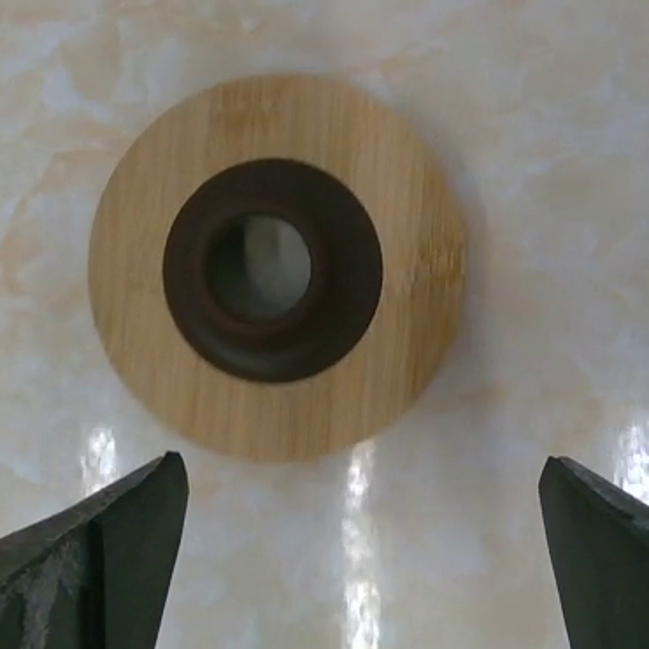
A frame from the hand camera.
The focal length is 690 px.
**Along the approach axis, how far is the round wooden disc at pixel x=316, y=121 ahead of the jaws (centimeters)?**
11.3 cm

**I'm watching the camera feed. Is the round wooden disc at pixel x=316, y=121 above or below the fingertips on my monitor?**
above

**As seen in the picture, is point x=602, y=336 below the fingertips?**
no

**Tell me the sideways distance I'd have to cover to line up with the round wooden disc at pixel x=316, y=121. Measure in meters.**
left: 0.015 m

